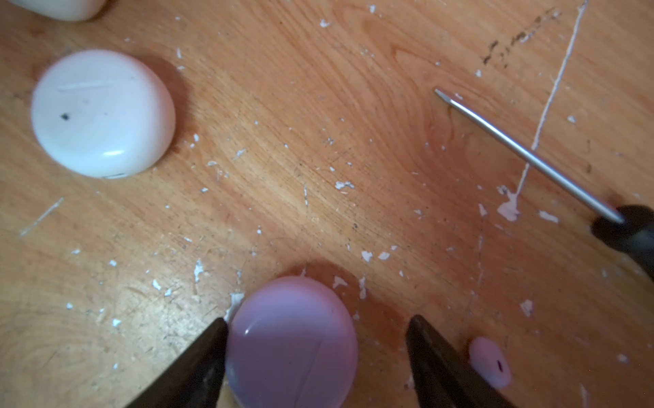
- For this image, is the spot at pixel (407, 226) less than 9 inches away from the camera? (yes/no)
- yes
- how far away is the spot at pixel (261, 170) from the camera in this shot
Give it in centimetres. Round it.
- It's 11 centimetres away.
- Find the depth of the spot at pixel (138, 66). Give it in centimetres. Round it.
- About 9 centimetres from the camera.
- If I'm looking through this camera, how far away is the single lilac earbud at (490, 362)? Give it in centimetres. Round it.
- Looks like 9 centimetres.
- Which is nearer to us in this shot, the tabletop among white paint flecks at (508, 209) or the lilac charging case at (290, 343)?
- The lilac charging case, by the look of it.
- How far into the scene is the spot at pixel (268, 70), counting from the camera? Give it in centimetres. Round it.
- Around 12 centimetres.
